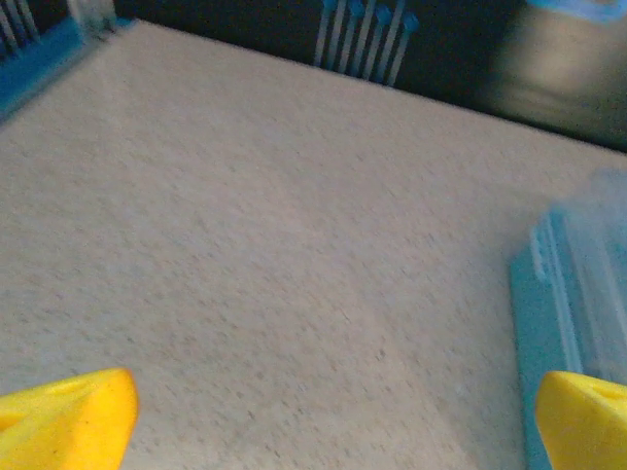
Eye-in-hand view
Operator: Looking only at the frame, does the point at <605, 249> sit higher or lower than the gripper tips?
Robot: higher
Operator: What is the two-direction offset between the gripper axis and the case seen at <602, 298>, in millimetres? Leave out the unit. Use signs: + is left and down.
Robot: -183, 83
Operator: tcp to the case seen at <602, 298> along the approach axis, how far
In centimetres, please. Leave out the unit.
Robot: 16.2
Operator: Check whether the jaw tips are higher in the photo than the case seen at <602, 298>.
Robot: no
